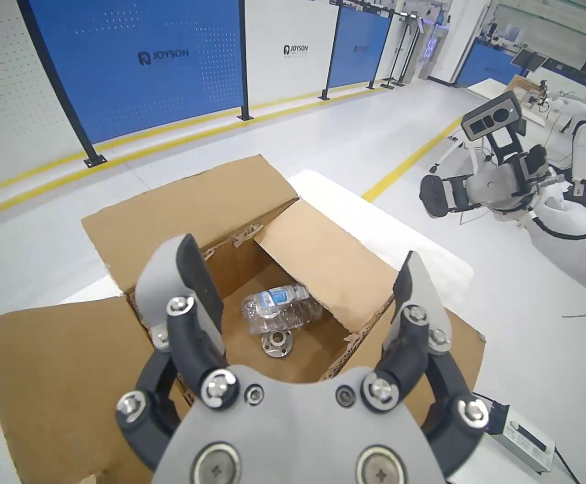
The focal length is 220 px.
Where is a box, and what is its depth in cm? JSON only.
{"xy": [67, 362], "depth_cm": 18.2}
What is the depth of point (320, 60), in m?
2.58
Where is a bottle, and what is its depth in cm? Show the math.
Position in the image: (281, 308)
Endpoints: (276, 287), (287, 329)
Apparent size = √((287 − 276)² + (329 − 287)²) = 43 px
True size ≈ 7.5 cm
Depth = focal length × true size / apparent size = 220 × 7.5 / 43 = 38.4 cm
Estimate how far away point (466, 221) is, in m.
1.72
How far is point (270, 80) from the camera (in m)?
2.31
